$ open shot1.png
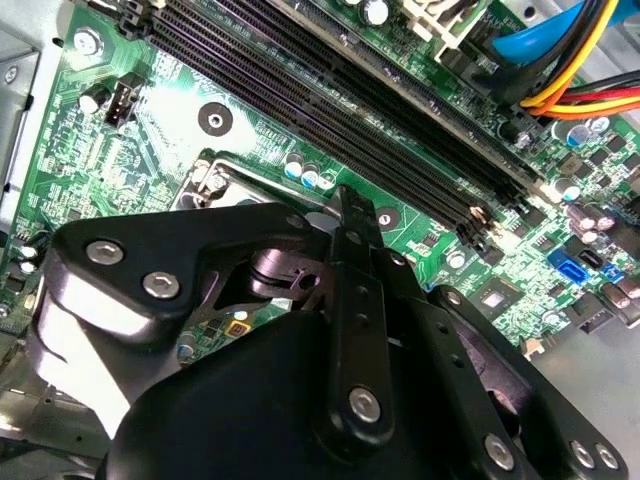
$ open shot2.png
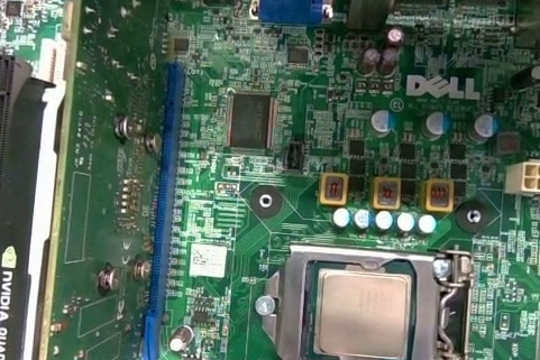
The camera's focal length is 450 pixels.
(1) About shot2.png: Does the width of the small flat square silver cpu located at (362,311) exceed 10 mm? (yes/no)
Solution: yes
